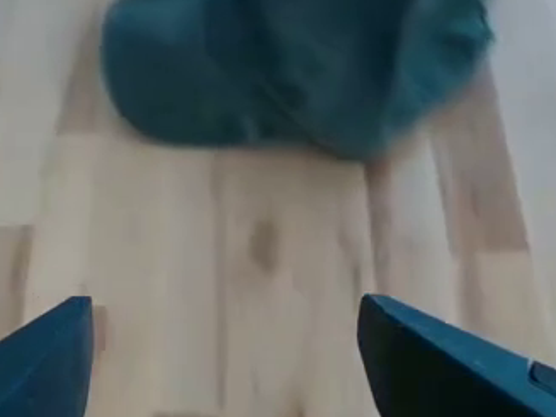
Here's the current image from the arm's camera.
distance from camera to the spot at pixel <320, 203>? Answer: About 36.2 centimetres.
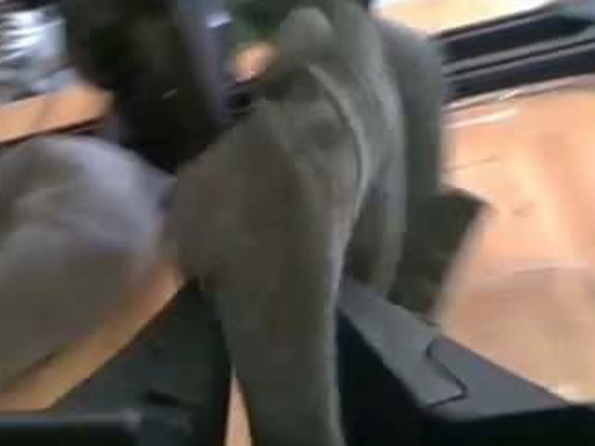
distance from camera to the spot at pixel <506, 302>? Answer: About 33.2 centimetres.
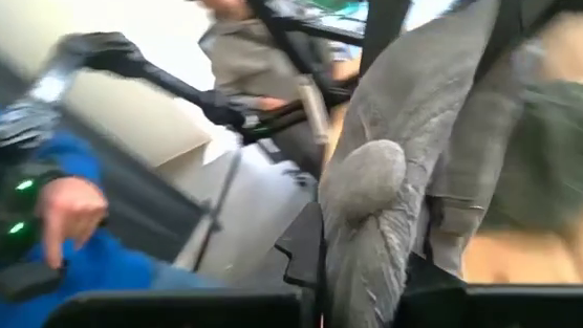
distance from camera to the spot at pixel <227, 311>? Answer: About 3.4 centimetres.
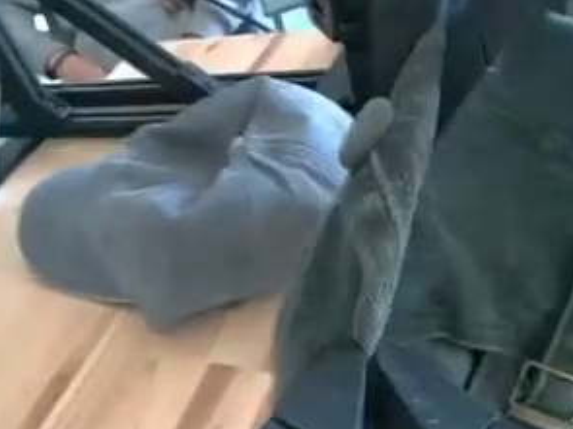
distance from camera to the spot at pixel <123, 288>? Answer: About 42.1 centimetres.
